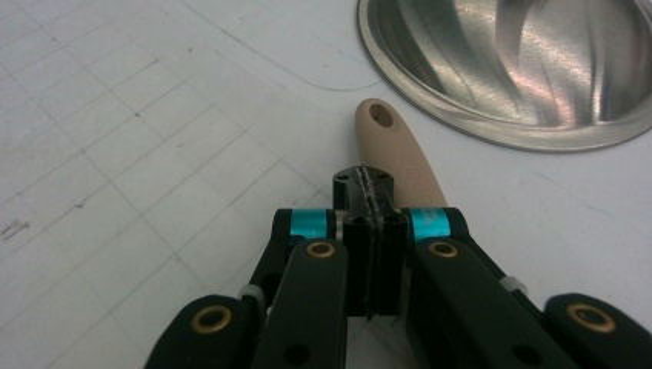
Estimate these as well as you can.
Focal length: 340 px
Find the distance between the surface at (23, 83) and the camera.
14.0 centimeters.
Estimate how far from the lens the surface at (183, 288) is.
10.2 centimeters.
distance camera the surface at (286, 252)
7.3 centimeters.
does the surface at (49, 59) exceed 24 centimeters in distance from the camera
No.
